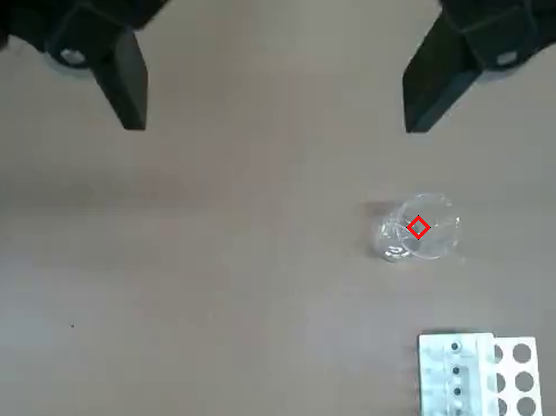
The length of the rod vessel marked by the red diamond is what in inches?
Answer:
4.8in
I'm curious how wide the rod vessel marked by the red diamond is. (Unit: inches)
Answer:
3.4in
